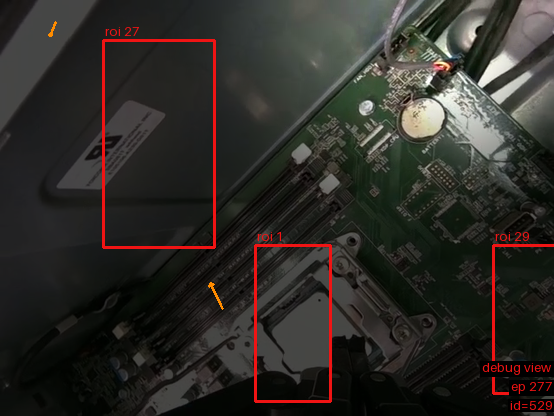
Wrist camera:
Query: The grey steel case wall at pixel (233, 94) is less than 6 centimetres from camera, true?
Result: no
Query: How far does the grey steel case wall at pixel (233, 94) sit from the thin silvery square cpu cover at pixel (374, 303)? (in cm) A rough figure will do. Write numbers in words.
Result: twelve centimetres
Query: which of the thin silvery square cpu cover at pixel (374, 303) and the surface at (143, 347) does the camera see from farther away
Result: the surface at (143, 347)
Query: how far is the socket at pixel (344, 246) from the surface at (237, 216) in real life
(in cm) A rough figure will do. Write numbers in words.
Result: six centimetres
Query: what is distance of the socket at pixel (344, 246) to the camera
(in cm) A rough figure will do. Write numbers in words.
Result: eighteen centimetres
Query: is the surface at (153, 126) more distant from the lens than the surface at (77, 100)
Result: yes
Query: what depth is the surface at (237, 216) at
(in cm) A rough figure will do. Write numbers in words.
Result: twenty centimetres
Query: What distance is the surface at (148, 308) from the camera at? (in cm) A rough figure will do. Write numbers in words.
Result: twenty-one centimetres
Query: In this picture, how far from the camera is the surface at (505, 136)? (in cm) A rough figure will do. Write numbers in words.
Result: sixteen centimetres
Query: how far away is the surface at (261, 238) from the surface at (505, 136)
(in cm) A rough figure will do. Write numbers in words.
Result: thirteen centimetres
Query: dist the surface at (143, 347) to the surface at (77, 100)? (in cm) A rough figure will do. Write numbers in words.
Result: seventeen centimetres
